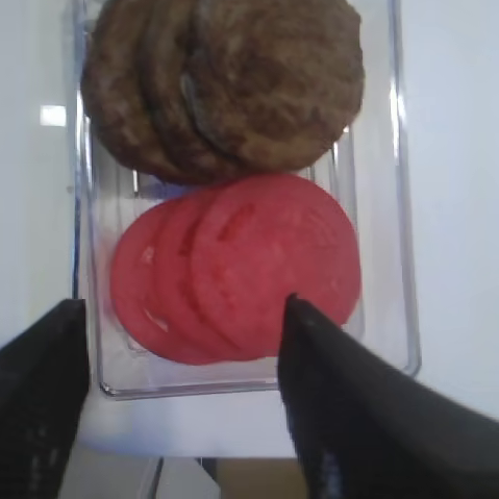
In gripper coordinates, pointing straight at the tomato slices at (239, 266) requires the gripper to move down.
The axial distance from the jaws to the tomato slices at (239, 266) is 11.1 centimeters.
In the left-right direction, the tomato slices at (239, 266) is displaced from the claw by 2.5 centimeters to the right.
